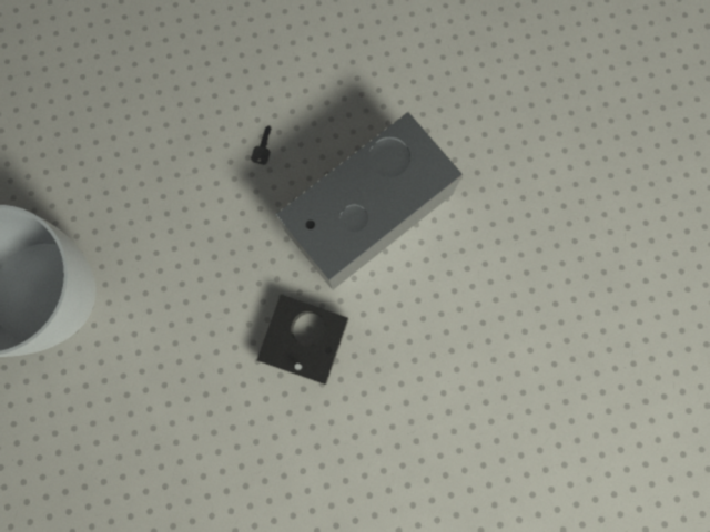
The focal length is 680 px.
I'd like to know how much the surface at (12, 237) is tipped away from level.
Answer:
roughly 78 deg
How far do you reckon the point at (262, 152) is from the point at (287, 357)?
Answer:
roughly 24.1cm
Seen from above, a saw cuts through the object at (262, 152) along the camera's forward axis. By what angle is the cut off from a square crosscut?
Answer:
roughly 75 deg
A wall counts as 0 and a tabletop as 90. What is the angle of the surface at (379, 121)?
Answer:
roughly 90 deg
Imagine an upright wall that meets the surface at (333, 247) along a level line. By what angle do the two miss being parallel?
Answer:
roughly 90 deg
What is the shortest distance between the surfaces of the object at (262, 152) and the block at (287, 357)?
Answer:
roughly 15.7cm
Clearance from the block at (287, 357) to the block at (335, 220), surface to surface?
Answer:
roughly 2.5cm
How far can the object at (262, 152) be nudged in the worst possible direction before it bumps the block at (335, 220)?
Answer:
roughly 7.6cm
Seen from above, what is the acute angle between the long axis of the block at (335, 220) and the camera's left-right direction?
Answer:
roughly 39 deg
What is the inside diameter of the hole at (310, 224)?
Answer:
roughly 1.0cm
